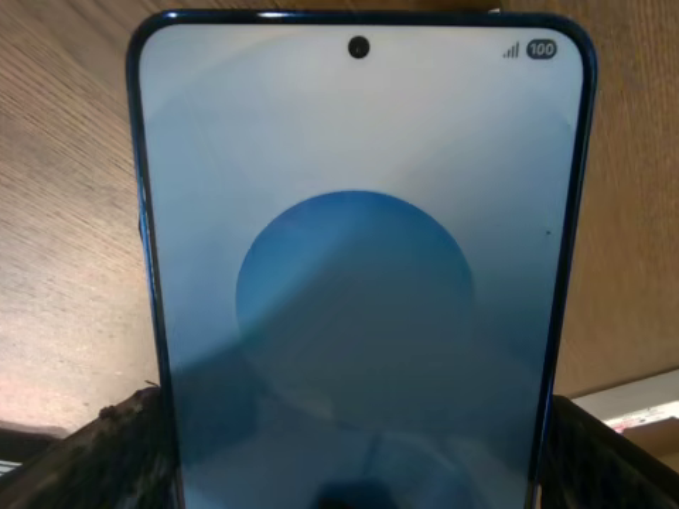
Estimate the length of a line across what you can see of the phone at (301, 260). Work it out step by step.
Actual span: about 7.3 cm
Edge pixels: (147, 260), (569, 260)
Span in pixels = 569 - 147 = 422 px
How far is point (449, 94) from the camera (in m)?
0.068
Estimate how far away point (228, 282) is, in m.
0.080
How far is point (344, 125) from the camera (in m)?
0.070
